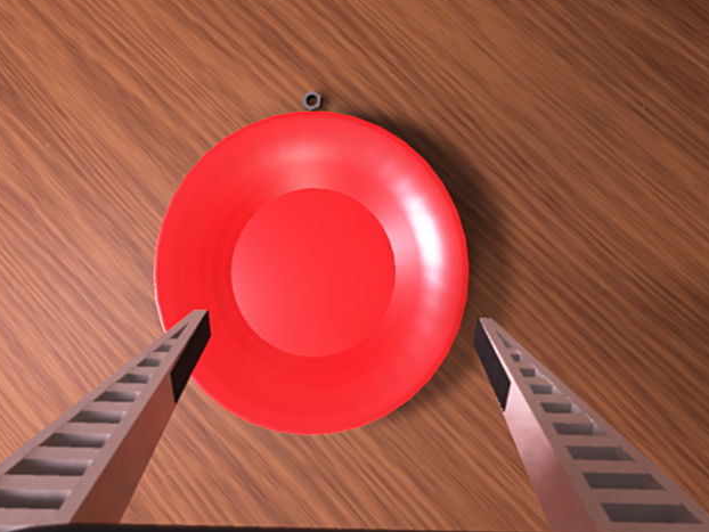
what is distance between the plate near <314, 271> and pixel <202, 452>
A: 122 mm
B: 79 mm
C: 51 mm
A
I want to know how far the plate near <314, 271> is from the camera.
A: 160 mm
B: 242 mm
B
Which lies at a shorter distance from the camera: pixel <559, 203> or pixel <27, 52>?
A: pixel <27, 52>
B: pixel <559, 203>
B
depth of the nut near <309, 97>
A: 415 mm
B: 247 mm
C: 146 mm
B
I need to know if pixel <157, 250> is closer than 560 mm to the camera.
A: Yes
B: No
A
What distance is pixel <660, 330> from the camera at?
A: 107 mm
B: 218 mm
B
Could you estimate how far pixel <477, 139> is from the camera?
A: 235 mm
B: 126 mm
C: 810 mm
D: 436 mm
A
